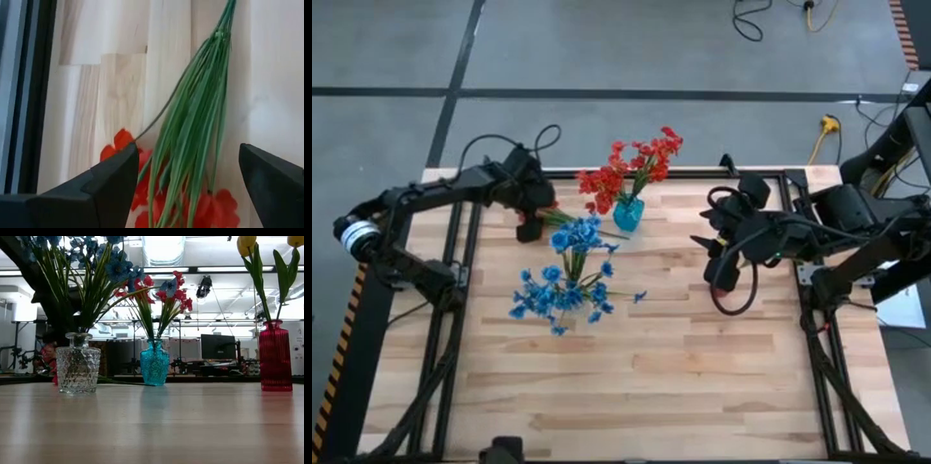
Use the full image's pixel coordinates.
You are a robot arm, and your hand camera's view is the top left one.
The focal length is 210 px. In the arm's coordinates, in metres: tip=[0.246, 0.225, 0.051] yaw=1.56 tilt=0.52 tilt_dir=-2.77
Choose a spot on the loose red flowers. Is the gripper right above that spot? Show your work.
Loose red flowers: pixel (204, 210)
Where the gripper would land: (196, 149)
Error right in the picture ≈ 0.004 m
Error up in the picture ≈ -0.039 m
Picture right, in the arm's axes = (cos(yaw), sin(yaw)) = (cos(1.56), sin(1.56)) = (0.011, 1.000)
Picture up, in the arm's axes = (-sin(yaw), cos(yaw)) = (-1.000, 0.011)
Move = error right × picture right + error up × picture up = 0.004 × (0.011, 1.000) + (-0.039) × (-1.000, 0.011) = (0.039, 0.004) m
New position = tip + move = (0.246, 0.225) + (0.039, 0.004) = (0.285, 0.229) m
Distance to move = √(0.039² + 0.004²) = 0.039 m
Lined up (within 0.02 m)? 0.039 ≥ 0.02, so no
